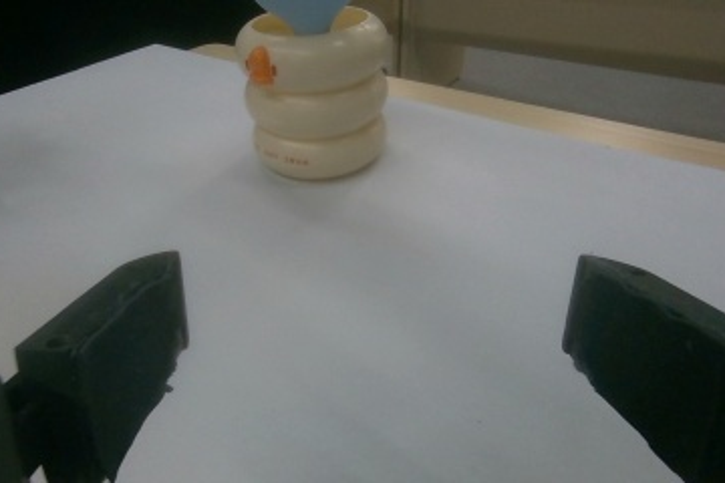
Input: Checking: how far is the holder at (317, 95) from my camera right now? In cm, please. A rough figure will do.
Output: 28 cm.
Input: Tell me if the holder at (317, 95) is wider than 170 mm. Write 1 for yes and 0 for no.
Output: 0
